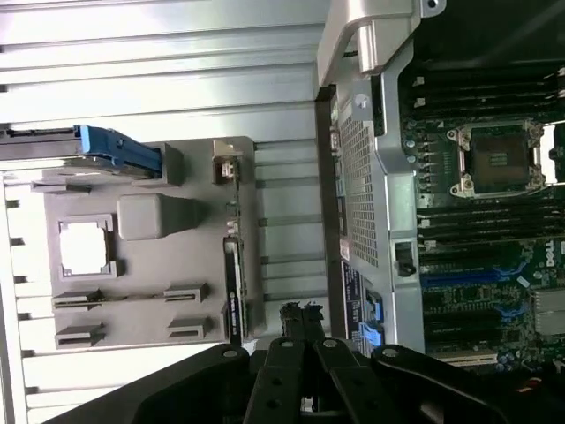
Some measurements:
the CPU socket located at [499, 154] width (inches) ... 3
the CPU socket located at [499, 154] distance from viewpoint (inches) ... 14
